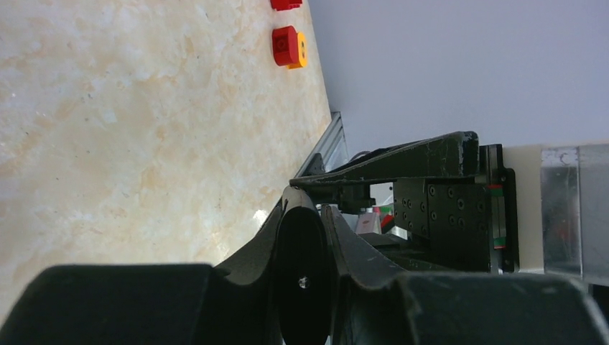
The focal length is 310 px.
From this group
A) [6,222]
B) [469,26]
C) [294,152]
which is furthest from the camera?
[469,26]

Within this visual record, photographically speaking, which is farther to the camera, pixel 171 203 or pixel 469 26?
pixel 469 26

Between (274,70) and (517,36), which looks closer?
(274,70)

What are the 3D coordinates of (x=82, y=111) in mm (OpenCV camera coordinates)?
(-181, -49, 245)

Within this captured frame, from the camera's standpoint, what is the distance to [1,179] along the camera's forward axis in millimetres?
199

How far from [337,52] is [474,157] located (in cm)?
70.5

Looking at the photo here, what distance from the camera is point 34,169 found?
0.706 ft

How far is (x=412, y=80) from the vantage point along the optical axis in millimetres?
762

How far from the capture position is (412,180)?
20.7cm

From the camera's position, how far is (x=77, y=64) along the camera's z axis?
24.2cm

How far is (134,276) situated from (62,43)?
0.914ft

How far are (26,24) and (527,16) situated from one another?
31.09 inches

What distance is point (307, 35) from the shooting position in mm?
682

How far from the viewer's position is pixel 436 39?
2.291 feet

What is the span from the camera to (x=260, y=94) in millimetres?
494

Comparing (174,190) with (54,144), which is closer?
(54,144)

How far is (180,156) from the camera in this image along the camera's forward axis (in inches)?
13.39

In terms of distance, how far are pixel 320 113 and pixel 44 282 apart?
0.726 m

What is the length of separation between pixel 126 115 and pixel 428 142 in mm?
260

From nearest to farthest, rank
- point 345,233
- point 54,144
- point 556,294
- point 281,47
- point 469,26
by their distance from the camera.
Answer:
point 556,294 < point 345,233 < point 54,144 < point 281,47 < point 469,26

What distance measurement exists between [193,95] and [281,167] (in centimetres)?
23.3

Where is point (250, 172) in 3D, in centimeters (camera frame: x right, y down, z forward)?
(-8.8, 0.0, 46.7)

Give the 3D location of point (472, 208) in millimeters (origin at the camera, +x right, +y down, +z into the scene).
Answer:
(81, 18, 154)
